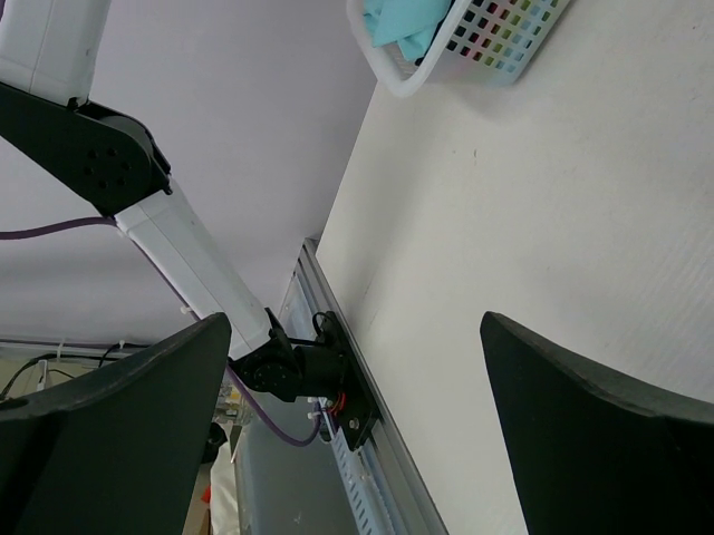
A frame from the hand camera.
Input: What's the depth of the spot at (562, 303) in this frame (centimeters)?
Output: 29.4 cm
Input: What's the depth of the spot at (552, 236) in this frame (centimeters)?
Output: 31.0 cm
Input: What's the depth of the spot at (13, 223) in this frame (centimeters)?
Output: 62.9 cm
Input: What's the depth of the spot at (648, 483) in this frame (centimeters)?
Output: 6.5 cm
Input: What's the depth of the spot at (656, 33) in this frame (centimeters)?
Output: 26.5 cm
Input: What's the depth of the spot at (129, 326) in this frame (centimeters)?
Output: 78.7 cm
